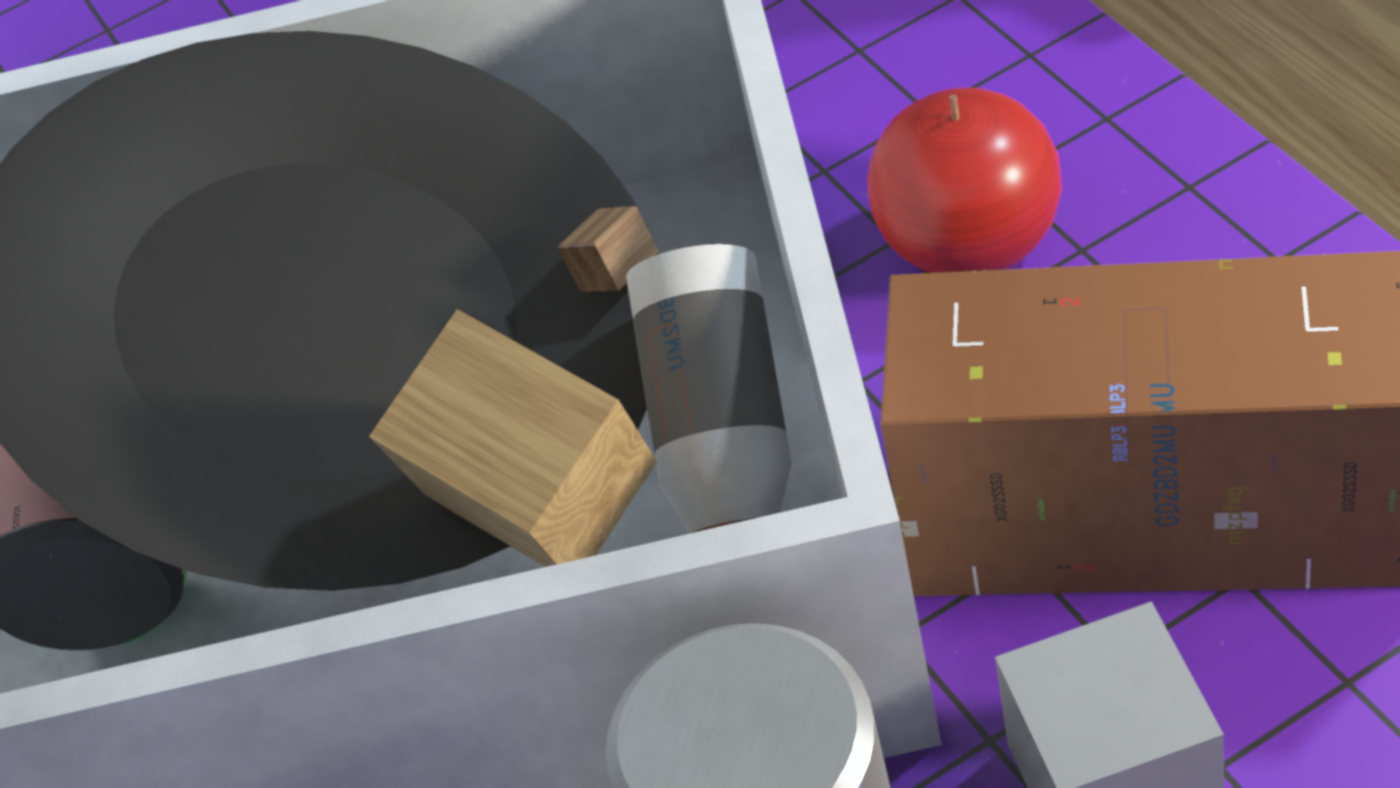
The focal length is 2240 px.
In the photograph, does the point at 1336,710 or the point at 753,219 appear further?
the point at 753,219

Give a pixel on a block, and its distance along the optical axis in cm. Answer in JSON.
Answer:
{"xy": [515, 444], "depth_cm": 64.8}

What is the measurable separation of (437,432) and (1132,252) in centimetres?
31.0

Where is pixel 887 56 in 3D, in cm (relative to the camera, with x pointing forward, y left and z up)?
(93.7, -7.8, 14.1)

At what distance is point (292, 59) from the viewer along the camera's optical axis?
801 millimetres

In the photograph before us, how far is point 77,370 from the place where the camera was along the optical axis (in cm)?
71.8

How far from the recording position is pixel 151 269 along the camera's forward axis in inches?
29.62

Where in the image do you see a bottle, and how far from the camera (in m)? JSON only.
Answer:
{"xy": [710, 384], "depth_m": 0.704}

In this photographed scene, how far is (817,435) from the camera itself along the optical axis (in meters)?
0.808

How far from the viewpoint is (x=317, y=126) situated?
79.5 centimetres

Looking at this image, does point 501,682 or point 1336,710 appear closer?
point 501,682

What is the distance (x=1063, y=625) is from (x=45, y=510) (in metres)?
0.328

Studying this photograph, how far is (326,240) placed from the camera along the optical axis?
2.532 feet

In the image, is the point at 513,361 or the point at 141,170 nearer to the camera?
the point at 513,361

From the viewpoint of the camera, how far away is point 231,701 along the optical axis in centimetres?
64.6

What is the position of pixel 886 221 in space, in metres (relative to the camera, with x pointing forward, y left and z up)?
(0.822, -0.068, 0.063)

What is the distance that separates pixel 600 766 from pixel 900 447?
0.448ft

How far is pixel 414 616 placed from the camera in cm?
63.9

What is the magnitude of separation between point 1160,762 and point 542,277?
0.269 metres
